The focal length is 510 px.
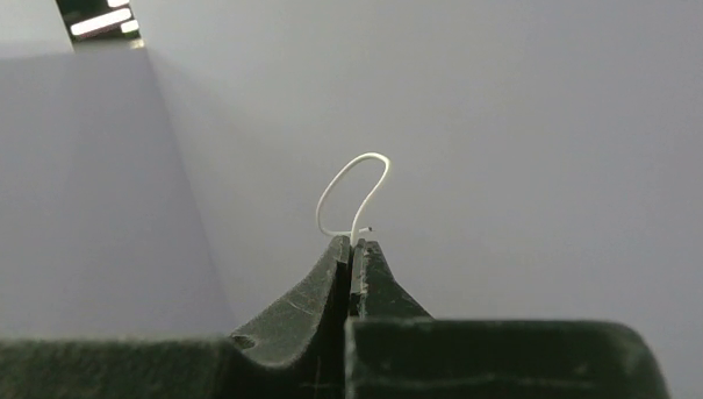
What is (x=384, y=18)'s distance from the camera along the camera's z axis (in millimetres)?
760

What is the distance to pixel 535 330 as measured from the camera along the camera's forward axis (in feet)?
0.108

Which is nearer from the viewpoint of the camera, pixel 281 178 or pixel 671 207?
pixel 671 207

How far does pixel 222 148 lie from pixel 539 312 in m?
0.668

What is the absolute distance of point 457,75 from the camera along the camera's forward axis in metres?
0.728

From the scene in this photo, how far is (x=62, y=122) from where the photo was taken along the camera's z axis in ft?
2.926

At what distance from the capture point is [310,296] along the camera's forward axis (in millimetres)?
101

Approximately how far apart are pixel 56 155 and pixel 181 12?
1.140 feet

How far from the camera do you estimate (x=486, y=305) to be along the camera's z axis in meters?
0.819

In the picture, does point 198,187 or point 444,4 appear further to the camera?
point 198,187

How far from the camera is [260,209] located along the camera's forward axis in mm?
1023

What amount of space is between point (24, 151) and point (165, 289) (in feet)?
1.204

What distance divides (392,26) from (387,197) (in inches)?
10.91

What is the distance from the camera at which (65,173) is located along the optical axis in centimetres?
89.1

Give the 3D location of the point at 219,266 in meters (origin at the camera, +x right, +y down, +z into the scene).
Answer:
(-0.295, 0.150, 1.145)

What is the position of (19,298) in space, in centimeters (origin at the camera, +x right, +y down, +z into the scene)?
(-52.5, 15.6, 82.1)

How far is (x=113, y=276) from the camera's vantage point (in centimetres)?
95.4

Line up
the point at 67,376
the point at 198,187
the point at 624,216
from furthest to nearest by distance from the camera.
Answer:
the point at 198,187 → the point at 624,216 → the point at 67,376

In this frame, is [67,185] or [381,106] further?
[67,185]

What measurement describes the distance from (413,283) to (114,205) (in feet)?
1.884

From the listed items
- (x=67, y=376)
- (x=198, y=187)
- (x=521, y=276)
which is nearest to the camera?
(x=67, y=376)

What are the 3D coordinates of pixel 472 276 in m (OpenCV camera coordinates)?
(0.198, 0.125, 0.816)

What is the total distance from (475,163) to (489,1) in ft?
0.757
